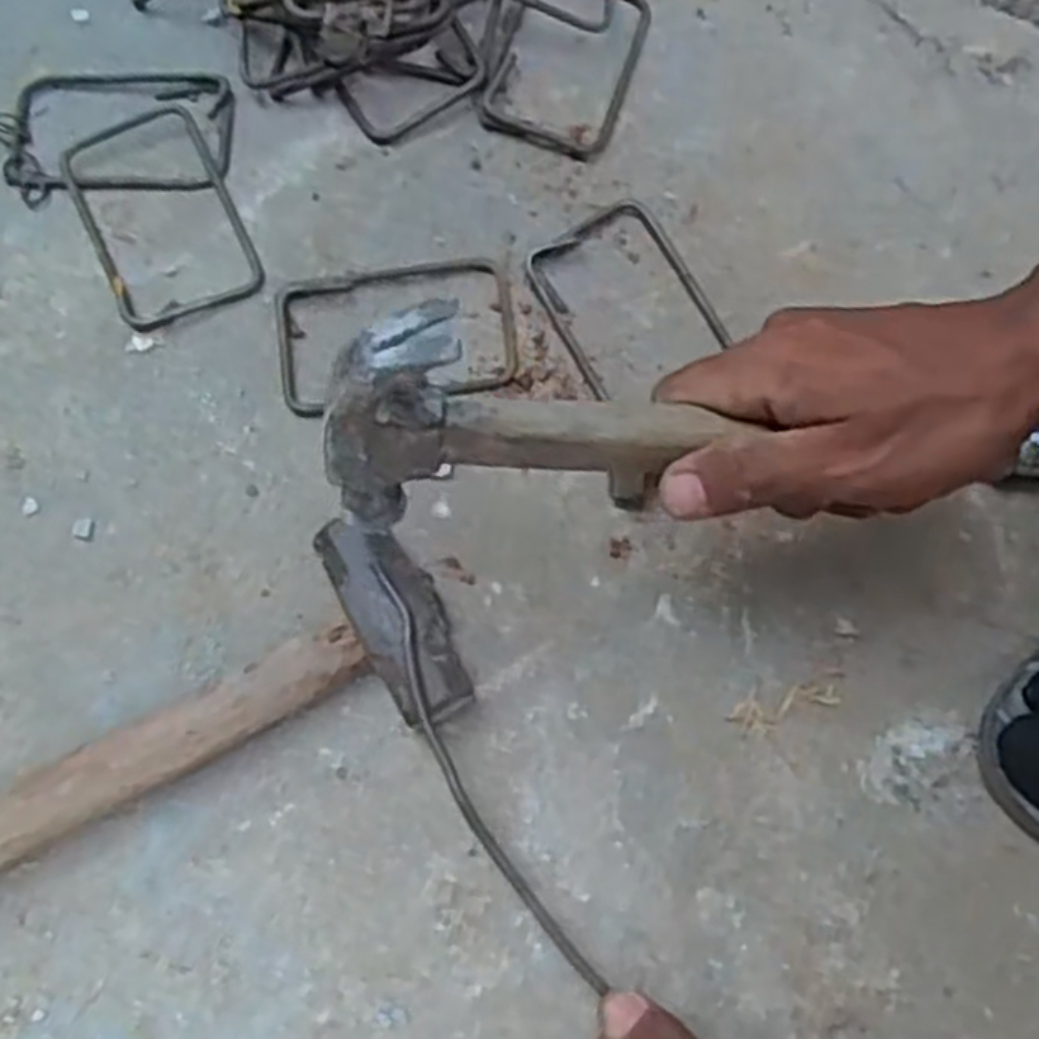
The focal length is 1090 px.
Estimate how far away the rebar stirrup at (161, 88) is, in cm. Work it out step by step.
Opposite edges: (0, 144), (234, 121)
Physical span: about 12.3 cm
Apparent span = sqrt((234 - 0)^2 + (144 - 121)^2) = 235 px
Depth = focal length * physical span / apparent span = 1090 * 12.3 / 235 = 57.1 cm
